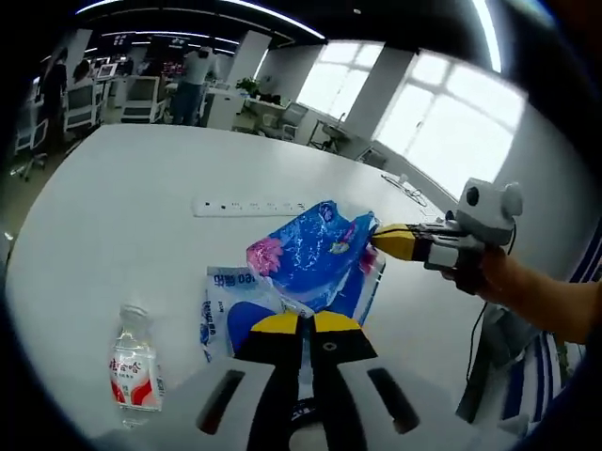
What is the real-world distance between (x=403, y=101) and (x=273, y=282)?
10.013 ft

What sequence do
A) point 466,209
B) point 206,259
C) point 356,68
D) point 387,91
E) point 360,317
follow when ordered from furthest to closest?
point 356,68 > point 387,91 > point 206,259 > point 466,209 > point 360,317

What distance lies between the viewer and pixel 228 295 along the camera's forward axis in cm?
22.5

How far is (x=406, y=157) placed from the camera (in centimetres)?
228.8

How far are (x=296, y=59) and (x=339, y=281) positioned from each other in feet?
18.888

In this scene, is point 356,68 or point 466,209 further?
point 356,68

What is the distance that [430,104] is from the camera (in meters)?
1.873

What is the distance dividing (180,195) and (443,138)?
2637mm

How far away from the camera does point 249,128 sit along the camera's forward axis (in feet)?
11.923

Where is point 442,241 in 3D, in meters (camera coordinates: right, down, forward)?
(0.138, 0.018, 0.166)

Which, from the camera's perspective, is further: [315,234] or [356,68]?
[356,68]

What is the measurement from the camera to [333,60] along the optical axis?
3069mm

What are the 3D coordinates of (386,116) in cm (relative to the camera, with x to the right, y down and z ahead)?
(116.0, -154.2, 241.4)

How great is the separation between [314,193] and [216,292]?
43.7 centimetres

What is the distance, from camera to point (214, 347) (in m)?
0.168

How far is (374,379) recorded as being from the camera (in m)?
0.050

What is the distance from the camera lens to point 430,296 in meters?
0.411

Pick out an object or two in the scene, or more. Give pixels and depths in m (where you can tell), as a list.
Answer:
- white table (141, 236): 0.230 m
- red label (134, 371)
- white power strip (249, 206): 0.409 m
